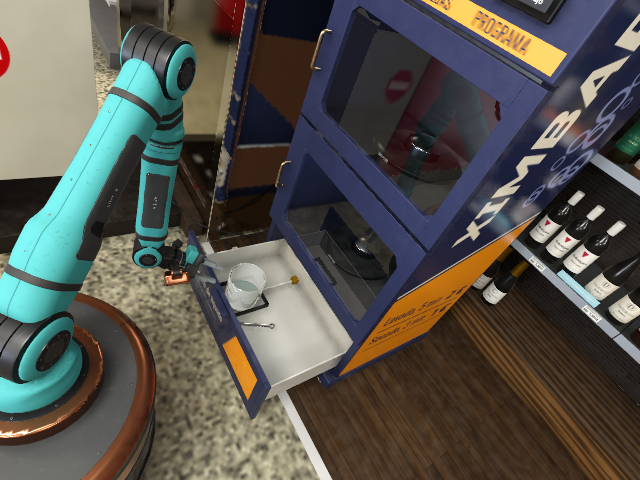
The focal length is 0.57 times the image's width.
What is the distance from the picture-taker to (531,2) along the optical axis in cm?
64.9

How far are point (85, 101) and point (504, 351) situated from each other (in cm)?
203.8

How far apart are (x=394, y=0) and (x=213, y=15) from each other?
0.779 metres

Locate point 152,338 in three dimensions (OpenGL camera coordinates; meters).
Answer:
(-0.641, -0.377, -1.434)

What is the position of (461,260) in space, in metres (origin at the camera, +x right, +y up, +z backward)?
(0.444, -0.064, -1.173)

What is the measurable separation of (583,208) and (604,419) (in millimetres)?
934

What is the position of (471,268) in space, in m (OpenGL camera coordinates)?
(0.533, -0.100, -1.317)

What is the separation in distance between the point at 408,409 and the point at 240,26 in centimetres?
157.2

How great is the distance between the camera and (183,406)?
51.23 inches

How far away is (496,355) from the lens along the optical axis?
73.19 inches

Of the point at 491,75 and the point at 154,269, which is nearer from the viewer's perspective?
the point at 491,75

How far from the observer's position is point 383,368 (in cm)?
166.9

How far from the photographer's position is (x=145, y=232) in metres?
1.023

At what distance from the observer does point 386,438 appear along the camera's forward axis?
1.450 metres

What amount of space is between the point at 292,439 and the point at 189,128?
1.422 metres

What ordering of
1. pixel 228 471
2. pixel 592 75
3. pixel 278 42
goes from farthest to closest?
pixel 278 42 → pixel 228 471 → pixel 592 75

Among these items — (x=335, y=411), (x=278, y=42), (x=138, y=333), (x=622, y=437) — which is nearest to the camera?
(x=138, y=333)

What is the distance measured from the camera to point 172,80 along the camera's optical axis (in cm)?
73.2

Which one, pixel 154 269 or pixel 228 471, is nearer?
pixel 228 471

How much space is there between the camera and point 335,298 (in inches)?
51.63

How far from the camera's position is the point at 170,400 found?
1.301 m

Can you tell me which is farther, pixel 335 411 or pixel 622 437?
pixel 622 437

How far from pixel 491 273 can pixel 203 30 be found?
1.675 meters
